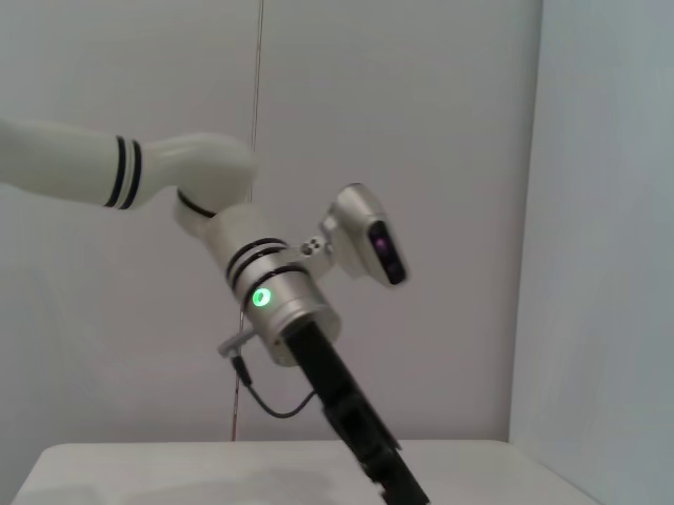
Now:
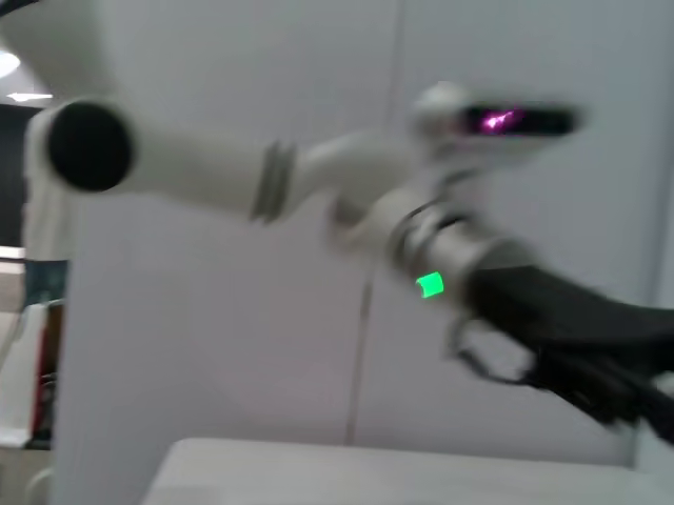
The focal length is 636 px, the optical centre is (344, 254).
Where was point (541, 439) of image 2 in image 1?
[419, 419]
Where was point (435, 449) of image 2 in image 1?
[317, 438]
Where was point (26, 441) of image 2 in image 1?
out of view
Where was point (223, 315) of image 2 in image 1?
[90, 317]
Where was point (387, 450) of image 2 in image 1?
[267, 443]
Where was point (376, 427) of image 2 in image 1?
[258, 421]
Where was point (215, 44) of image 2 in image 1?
[68, 32]
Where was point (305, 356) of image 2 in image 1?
[182, 354]
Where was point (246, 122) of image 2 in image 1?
[107, 114]
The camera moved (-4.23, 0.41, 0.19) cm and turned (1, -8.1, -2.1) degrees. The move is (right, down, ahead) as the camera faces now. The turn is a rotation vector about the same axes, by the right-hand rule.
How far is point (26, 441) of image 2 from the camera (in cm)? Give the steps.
Match in image 1: out of view, so can't triangulate
Estimated depth ~ 164.9 cm
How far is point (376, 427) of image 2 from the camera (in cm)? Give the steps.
Match in image 1: (258, 421)
Lens distortion: small
Corrected for the turn = (258, 421) rotated by (-1, 8.1, 2.1) degrees = (342, 430)
Parallax in x = 342 - 376 = -34 px
Pixels from centre = 342 - 344 = -2 px
Depth = (focal length * move right - pixels from centre * move ahead) / parallax = (636 * (-4.23) - (-2) * 0.19) / (-34) = (-2690.28 - (-0.38)) / (-34) = -2689.9 / (-34) = 79.1 cm
